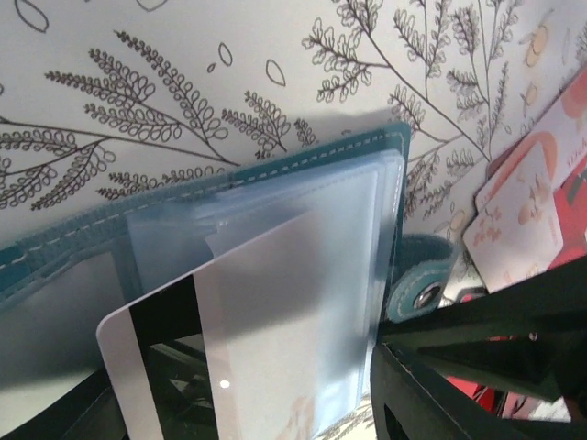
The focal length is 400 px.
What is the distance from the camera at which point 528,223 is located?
7.73 inches

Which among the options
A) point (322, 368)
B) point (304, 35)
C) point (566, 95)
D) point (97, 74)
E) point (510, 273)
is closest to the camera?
point (97, 74)

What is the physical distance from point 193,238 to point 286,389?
58 millimetres

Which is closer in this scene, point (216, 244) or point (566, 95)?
point (216, 244)

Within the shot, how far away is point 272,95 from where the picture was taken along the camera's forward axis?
90mm

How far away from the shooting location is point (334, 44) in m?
0.095

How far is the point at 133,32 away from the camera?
2.65 inches

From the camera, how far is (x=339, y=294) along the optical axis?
0.361ft

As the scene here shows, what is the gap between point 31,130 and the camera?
0.063 metres

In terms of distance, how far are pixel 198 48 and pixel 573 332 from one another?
137mm

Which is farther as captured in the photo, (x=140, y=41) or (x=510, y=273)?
(x=510, y=273)

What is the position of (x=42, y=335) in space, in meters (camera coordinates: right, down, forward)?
(-0.051, 0.024, 0.076)

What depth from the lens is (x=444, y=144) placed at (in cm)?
13.7

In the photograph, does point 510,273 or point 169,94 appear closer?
point 169,94

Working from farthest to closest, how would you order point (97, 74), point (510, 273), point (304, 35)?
point (510, 273)
point (304, 35)
point (97, 74)

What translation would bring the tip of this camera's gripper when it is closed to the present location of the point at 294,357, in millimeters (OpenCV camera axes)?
(7, 3, 12)

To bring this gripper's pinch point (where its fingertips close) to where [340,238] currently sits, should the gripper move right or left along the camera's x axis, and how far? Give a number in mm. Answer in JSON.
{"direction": "right", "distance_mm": 18}

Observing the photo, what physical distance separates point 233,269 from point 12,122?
4.7 centimetres

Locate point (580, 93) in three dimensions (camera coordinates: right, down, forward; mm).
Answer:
(124, -55, 182)

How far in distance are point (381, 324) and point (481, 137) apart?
77 millimetres

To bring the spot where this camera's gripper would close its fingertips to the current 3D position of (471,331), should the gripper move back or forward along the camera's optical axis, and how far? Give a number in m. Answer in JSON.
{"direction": "forward", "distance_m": 0.034}

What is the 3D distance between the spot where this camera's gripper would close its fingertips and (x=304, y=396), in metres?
0.030

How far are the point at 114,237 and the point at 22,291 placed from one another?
19 millimetres

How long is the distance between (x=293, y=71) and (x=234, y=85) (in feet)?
0.050

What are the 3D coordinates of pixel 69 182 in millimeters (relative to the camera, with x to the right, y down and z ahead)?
(-42, -7, 70)

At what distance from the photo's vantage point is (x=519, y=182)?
0.178 meters

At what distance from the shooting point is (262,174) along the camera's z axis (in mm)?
94
